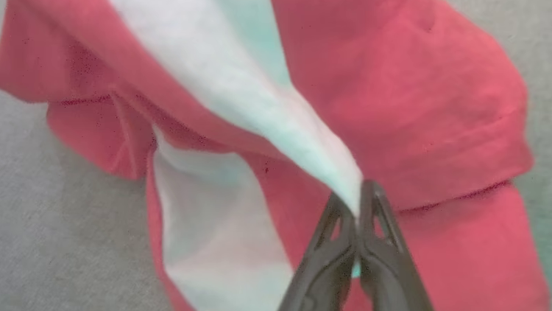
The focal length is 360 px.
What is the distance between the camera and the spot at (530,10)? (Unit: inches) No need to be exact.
7 in.
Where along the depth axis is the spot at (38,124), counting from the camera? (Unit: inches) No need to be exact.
9 in.
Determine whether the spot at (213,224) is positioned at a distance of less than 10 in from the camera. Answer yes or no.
Yes.
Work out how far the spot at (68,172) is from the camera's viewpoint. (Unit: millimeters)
206 mm.
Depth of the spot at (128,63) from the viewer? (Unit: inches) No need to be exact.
4 in.
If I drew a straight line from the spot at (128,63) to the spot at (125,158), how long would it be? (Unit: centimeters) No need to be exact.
6 cm.
